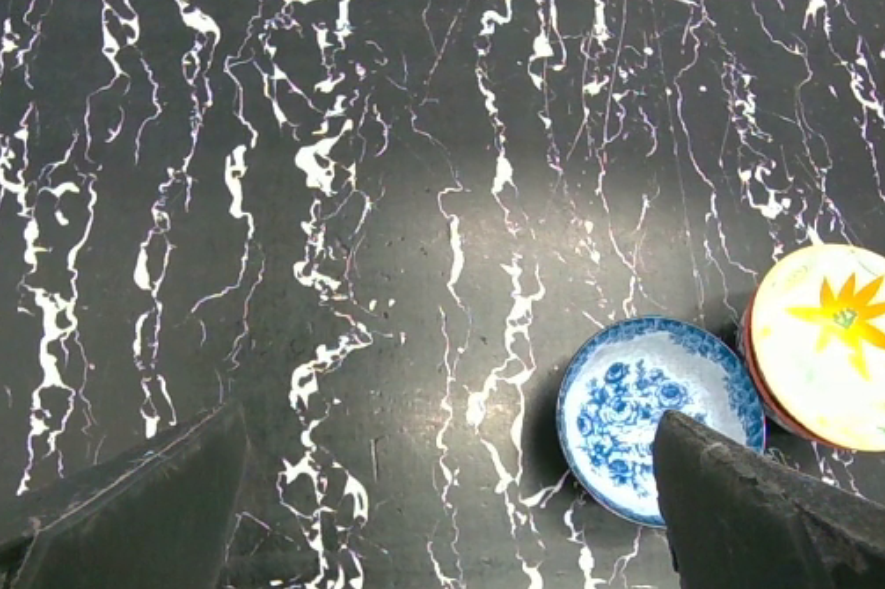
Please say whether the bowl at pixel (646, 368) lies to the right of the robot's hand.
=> yes
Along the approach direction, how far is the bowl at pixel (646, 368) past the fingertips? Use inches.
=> approximately 6.8 inches
